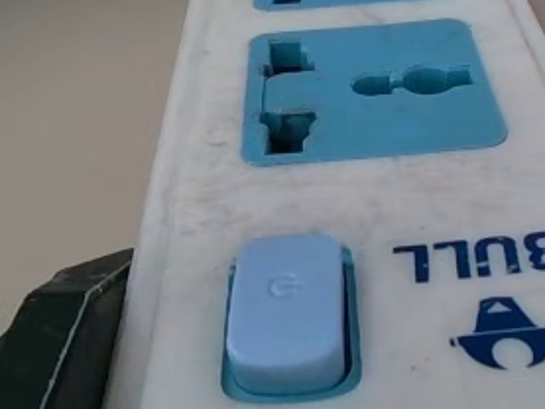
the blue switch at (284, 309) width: 1.0 centimetres
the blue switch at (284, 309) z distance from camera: 6.9 centimetres
